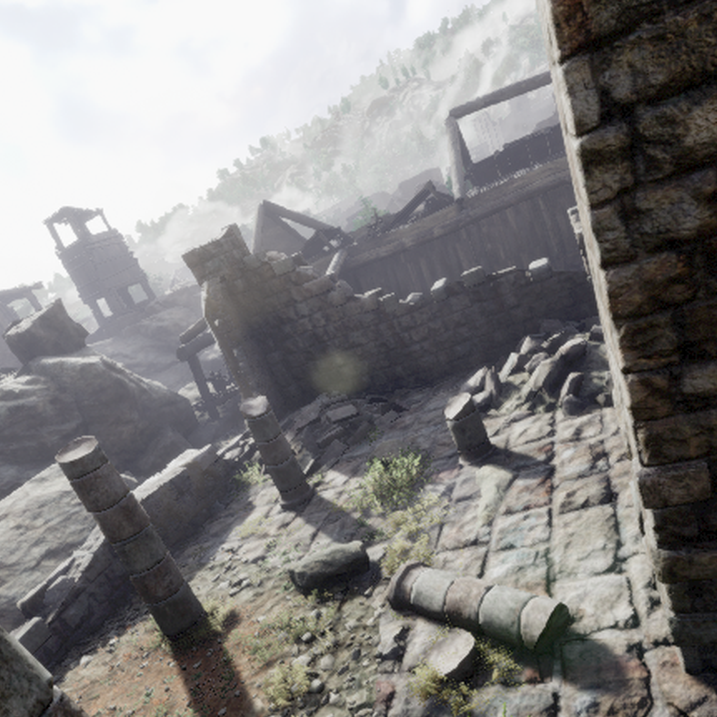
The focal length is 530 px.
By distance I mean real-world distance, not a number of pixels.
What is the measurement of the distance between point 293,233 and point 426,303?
52.0 ft

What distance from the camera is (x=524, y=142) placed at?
24.3 meters

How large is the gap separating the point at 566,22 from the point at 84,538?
12399 mm

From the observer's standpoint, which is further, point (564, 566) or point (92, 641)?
point (92, 641)

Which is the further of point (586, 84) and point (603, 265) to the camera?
point (603, 265)

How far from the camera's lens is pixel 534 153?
2505 centimetres

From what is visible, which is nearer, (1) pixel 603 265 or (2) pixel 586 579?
(1) pixel 603 265

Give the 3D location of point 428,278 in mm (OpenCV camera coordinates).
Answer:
(2632, -2812, 19963)

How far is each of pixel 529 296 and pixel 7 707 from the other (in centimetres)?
1269

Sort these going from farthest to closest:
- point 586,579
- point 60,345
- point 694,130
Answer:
point 60,345 > point 586,579 > point 694,130

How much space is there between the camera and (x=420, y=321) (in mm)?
14170

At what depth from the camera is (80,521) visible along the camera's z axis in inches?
467

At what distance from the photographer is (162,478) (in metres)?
11.6

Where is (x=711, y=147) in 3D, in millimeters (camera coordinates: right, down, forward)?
(1797, -1054, 2753)

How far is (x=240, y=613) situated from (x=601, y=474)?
5.61m

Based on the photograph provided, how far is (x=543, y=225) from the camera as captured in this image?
59.8 feet

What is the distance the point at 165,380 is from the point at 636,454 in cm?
3374

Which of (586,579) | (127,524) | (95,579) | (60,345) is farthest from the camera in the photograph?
(60,345)

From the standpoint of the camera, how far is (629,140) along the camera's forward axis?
2861 mm

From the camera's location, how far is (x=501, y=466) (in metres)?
8.36

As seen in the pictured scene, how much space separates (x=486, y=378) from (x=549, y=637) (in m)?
6.79

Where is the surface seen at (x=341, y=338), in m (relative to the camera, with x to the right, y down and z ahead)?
(-0.41, -0.47, 14.98)

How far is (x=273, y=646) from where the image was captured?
6.55 m
